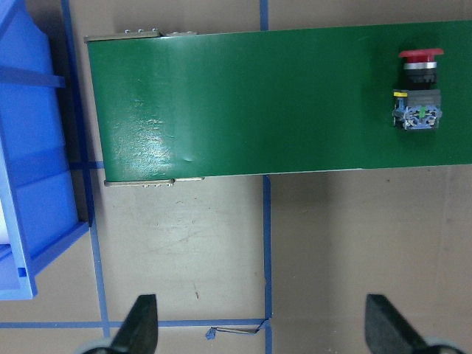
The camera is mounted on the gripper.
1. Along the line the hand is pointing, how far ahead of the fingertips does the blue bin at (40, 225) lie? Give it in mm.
I'd say 214 millimetres.
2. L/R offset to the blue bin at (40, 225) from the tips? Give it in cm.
It comes to 23.2 centimetres left.
